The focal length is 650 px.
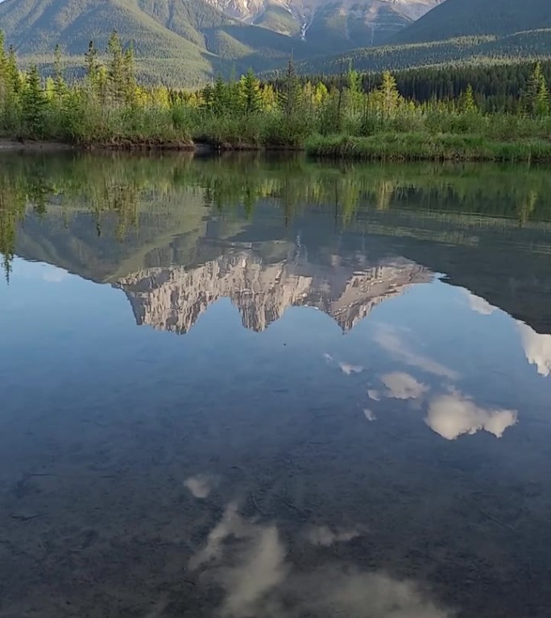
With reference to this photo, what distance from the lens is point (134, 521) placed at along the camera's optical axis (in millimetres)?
3293

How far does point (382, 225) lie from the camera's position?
13.0 meters

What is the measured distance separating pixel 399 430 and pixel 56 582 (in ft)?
7.95

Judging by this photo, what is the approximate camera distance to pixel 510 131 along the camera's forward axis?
45156 millimetres

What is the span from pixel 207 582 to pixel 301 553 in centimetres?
48

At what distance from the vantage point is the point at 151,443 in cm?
411

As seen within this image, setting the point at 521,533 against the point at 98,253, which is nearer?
the point at 521,533

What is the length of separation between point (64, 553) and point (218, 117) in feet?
170

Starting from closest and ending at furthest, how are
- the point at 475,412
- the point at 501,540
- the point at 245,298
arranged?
1. the point at 501,540
2. the point at 475,412
3. the point at 245,298

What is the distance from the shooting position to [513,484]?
12.4ft

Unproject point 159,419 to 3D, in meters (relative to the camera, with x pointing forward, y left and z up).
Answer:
(4.43, 0.79, -0.75)

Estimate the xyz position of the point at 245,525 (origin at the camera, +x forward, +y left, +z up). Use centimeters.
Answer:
(331, 15, -109)

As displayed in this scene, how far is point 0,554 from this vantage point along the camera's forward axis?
300 centimetres

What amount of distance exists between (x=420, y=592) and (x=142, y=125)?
47279mm

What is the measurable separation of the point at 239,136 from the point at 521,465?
150 ft

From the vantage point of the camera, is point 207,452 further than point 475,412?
No

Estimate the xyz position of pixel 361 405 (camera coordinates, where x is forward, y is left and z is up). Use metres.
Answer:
(4.77, -0.63, -0.71)

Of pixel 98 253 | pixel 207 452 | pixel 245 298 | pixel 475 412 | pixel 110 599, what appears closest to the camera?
pixel 110 599

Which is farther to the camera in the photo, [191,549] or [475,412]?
[475,412]

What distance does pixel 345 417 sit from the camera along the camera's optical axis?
457cm

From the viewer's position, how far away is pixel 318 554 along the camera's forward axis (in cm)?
310

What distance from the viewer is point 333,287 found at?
26.3 ft

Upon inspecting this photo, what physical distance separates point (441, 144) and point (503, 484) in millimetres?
39426
